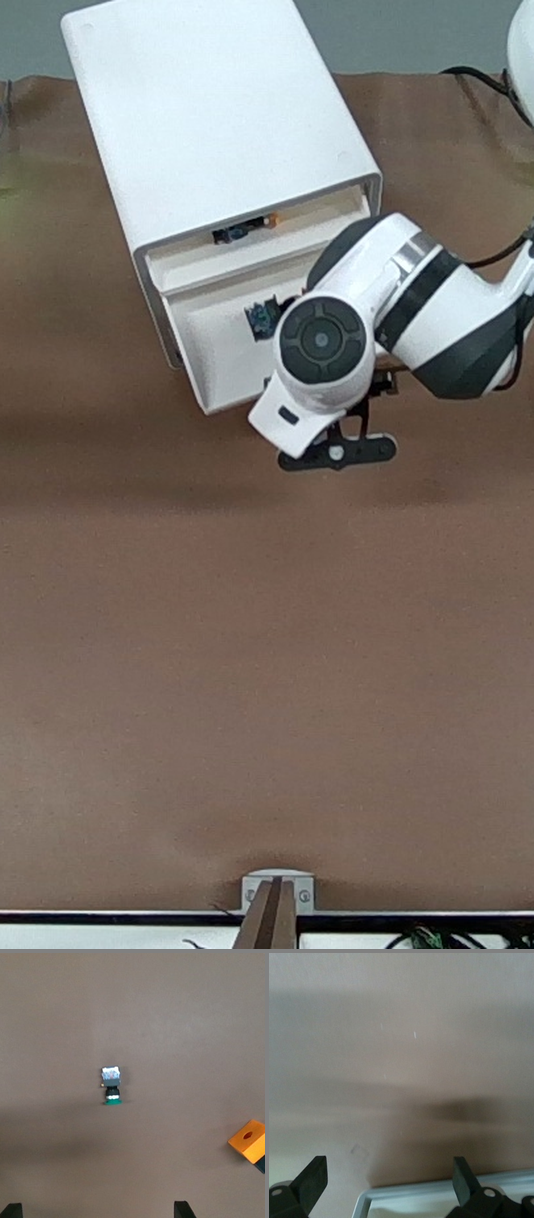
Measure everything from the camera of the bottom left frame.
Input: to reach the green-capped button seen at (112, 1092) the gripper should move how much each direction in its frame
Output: That's 0.3 in to the right, 2.3 in up and 14.8 in forward.
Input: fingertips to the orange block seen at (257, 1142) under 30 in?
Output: yes
